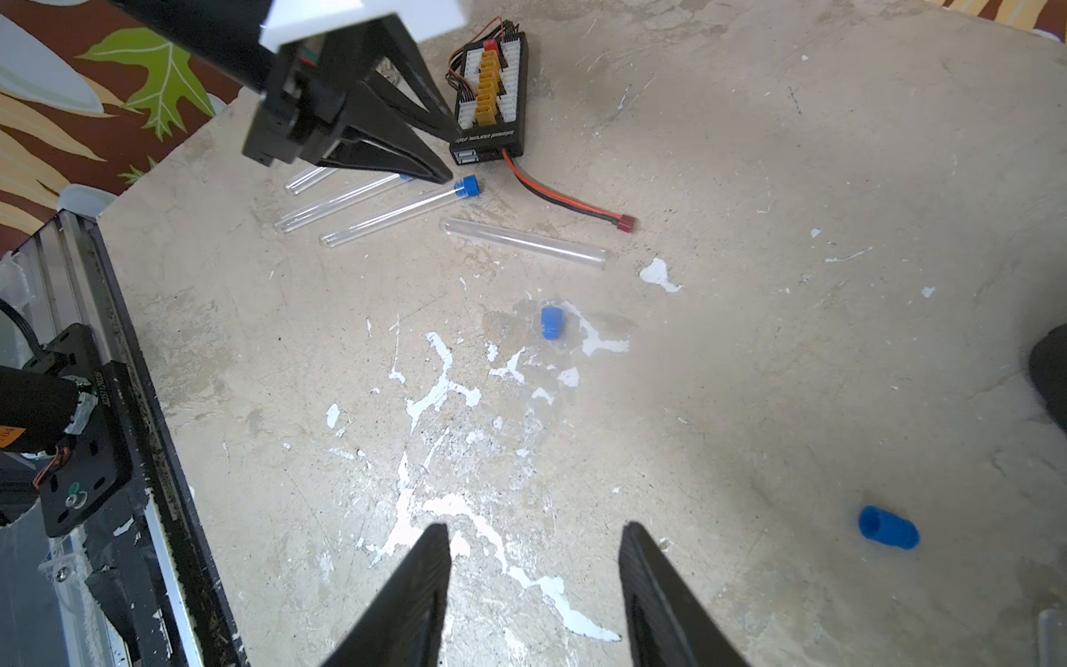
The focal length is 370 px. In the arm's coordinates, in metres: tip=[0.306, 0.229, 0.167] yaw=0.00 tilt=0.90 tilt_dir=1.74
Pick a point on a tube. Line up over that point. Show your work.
Tube: pixel (591, 255)
Spot straight below the gripper: (582, 526)
Error right in the picture: about 0.015 m
Error up in the picture: about 0.181 m
Picture right, in the arm's axes = (cos(yaw), sin(yaw)) = (cos(0.00), sin(0.00)) = (1.000, 0.000)
Picture up, in the arm's axes = (-sin(yaw), cos(yaw)) = (0.000, 1.000)
Move = error right * picture right + error up * picture up = 0.015 * (1.000, 0.000) + 0.181 * (0.000, 1.000) = (0.015, 0.181) m
Target = tip + move = (0.306, 0.229) + (0.015, 0.181) = (0.321, 0.410) m
Distance to move = sqrt(0.015^2 + 0.181^2) = 0.182 m
Already lined up (within 0.02 m)? 0.182 >= 0.02, so no
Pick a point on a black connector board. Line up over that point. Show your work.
Black connector board: pixel (483, 142)
Spot straight below the gripper: (582, 526)
Error right in the picture: about -0.075 m
Error up in the picture: about 0.293 m
Picture right, in the arm's axes = (cos(yaw), sin(yaw)) = (cos(0.00), sin(0.00)) = (1.000, 0.000)
Picture up, in the arm's axes = (-sin(yaw), cos(yaw)) = (0.000, 1.000)
Move = error right * picture right + error up * picture up = -0.075 * (1.000, 0.000) + 0.293 * (0.000, 1.000) = (-0.075, 0.293) m
Target = tip + move = (0.306, 0.229) + (-0.075, 0.293) = (0.231, 0.522) m
Distance to move = sqrt((-0.075)^2 + 0.293^2) = 0.302 m
Already lined up (within 0.02 m)? 0.302 >= 0.02, so no
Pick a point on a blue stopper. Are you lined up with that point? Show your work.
Blue stopper: pixel (883, 526)
Spot straight below the gripper: (582, 526)
Error right in the picture: about 0.155 m
Error up in the picture: about 0.003 m
Picture right, in the arm's axes = (cos(yaw), sin(yaw)) = (cos(0.00), sin(0.00)) = (1.000, 0.000)
Picture up, in the arm's axes = (-sin(yaw), cos(yaw)) = (0.000, 1.000)
Move = error right * picture right + error up * picture up = 0.155 * (1.000, 0.000) + 0.003 * (0.000, 1.000) = (0.155, 0.003) m
Target = tip + move = (0.306, 0.229) + (0.155, 0.003) = (0.461, 0.232) m
Distance to move = sqrt(0.155^2 + 0.003^2) = 0.155 m
Lined up (within 0.02 m)? 0.155 >= 0.02, so no
